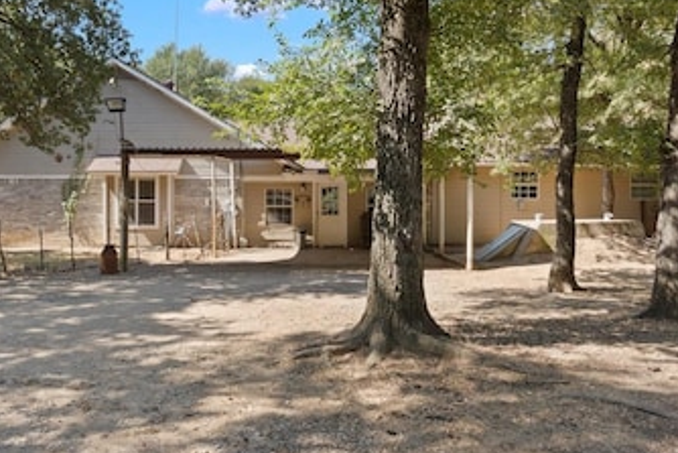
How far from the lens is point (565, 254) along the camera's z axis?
1135cm

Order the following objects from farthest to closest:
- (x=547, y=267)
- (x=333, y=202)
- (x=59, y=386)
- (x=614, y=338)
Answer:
(x=333, y=202) → (x=547, y=267) → (x=614, y=338) → (x=59, y=386)

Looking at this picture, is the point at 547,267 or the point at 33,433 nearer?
the point at 33,433

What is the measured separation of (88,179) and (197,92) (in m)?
20.3

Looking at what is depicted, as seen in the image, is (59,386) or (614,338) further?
(614,338)

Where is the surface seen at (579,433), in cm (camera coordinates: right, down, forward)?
(148, 128, 422)

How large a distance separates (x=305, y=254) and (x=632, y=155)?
905 centimetres

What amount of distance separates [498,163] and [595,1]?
10.4 meters

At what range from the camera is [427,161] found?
462 inches

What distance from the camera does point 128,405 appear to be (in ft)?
15.7

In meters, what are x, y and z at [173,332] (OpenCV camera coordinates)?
(-1.87, 1.19, 7.54)

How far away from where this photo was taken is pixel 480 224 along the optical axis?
22015 mm

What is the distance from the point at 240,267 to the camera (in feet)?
50.3

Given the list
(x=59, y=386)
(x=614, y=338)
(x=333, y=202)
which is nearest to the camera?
(x=59, y=386)

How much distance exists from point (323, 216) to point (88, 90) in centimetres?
983

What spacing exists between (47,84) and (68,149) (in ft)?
29.4

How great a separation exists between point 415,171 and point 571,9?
2868 millimetres

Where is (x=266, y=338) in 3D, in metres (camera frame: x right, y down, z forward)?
(-0.77, 1.18, 7.11)

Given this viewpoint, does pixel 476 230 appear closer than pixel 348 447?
No

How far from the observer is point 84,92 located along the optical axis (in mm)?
13065

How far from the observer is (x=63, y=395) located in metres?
5.04

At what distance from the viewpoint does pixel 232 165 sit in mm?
20466

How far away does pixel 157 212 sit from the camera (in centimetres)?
2076
